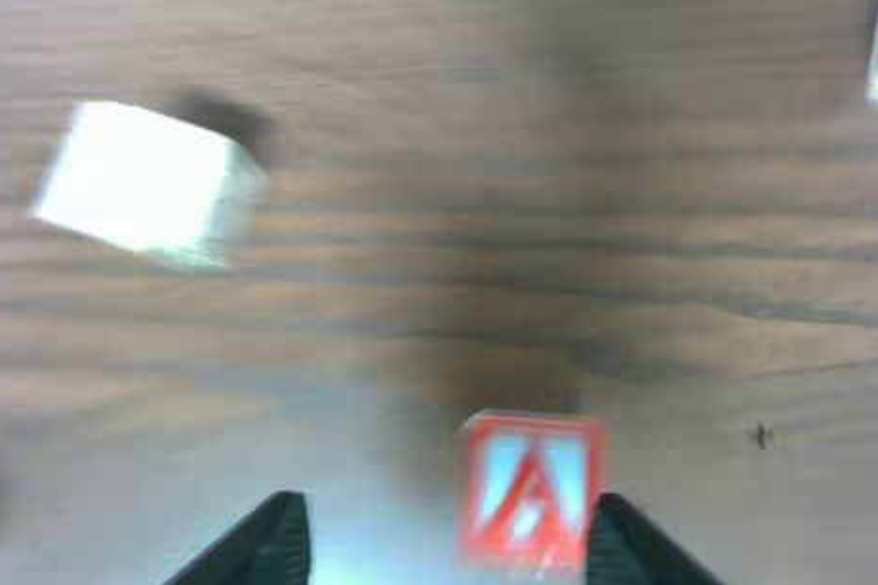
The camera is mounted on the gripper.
Distance from the fingertips to the cube at (530, 490): 0.046 m.
